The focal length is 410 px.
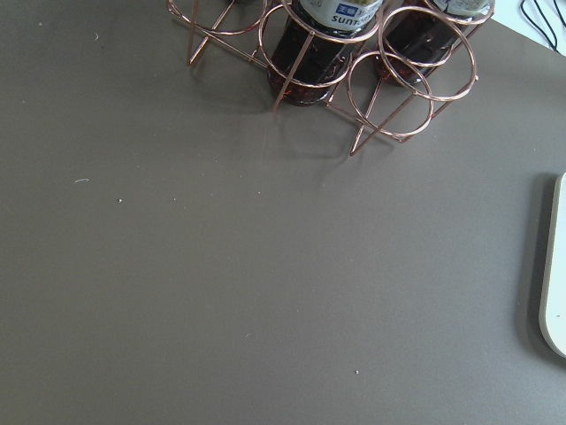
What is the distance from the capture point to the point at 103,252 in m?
0.321

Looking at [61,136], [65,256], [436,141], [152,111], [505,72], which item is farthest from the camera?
[505,72]

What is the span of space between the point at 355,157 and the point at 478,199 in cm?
14.6

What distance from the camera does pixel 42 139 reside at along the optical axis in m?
0.332

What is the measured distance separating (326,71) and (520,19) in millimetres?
558

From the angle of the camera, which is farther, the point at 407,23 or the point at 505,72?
the point at 505,72

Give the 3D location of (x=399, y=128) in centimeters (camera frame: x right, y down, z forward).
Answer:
(12.3, -9.1, 43.7)

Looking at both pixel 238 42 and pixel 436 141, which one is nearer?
pixel 238 42

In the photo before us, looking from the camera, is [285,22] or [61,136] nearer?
[61,136]

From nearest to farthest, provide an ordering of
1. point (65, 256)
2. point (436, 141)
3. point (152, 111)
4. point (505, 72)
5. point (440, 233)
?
point (65, 256) < point (152, 111) < point (440, 233) < point (436, 141) < point (505, 72)

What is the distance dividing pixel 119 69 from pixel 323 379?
32.2cm

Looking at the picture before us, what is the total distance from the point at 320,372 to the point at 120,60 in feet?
1.062

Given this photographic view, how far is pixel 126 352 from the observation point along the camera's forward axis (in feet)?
1.006

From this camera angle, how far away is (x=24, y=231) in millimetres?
310

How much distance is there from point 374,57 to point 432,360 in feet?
1.025

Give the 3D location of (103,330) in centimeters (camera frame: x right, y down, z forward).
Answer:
(-13.4, 8.6, 30.6)

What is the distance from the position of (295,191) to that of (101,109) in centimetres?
18.4

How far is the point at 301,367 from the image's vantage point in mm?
340

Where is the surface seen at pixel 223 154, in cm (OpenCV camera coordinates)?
(-5.4, -5.5, 37.2)

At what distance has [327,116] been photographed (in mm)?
416

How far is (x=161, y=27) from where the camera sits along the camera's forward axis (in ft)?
1.282

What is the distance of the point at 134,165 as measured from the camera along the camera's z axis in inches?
13.67

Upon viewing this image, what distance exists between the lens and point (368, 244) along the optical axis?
15.30 inches
